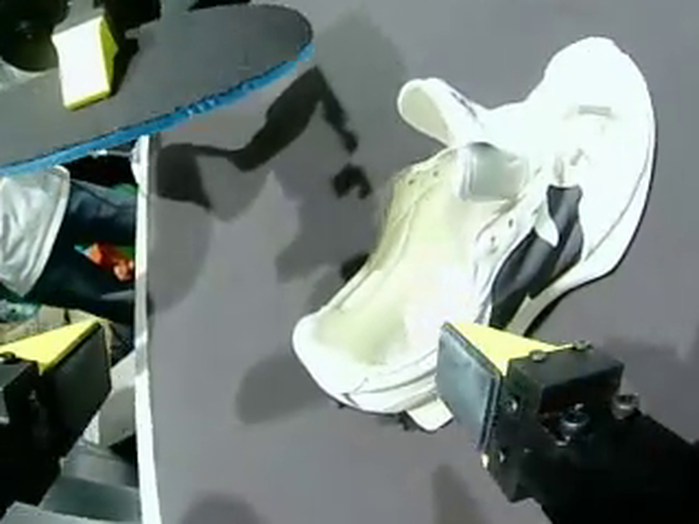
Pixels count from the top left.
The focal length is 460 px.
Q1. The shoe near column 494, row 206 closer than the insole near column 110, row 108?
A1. no

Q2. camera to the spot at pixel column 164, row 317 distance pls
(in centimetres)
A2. Close to 56.2 cm.

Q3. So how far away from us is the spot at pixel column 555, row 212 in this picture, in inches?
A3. 9.4 in, roughly.

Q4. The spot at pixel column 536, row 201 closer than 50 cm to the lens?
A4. yes

